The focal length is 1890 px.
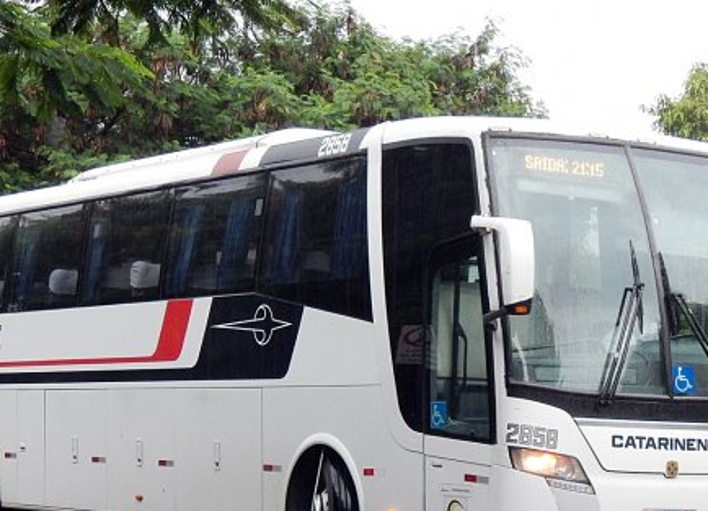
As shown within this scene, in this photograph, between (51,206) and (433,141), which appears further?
(51,206)

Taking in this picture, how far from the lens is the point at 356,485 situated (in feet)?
46.3

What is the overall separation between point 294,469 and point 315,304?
137 centimetres

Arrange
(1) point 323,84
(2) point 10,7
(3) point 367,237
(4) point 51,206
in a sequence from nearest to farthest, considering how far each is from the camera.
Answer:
(2) point 10,7 < (3) point 367,237 < (4) point 51,206 < (1) point 323,84

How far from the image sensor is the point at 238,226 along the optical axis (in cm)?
1606

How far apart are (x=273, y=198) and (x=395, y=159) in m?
1.90

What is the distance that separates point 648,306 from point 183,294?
4969 millimetres

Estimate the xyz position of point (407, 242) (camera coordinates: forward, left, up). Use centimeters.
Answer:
(1382, -39, 10)

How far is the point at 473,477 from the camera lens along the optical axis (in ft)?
42.7

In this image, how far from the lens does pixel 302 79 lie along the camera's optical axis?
3282cm

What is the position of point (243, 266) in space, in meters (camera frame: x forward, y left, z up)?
(15.81, 0.92, -0.10)

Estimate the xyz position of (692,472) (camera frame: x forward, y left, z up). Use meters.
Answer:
(13.00, -2.34, -1.50)

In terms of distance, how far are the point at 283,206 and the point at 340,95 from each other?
15.3 meters

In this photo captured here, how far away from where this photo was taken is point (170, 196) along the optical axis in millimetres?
17156

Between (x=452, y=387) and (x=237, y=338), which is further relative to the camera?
(x=237, y=338)

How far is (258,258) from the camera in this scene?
15.6m

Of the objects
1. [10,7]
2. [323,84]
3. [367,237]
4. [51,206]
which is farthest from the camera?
[323,84]

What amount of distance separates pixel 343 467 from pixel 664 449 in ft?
8.91

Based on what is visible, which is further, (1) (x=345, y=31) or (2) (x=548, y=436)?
(1) (x=345, y=31)

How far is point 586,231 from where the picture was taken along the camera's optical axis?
43.6ft

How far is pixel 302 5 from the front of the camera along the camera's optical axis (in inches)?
465

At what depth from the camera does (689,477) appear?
12993 mm

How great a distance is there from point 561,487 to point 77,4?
14.8 ft
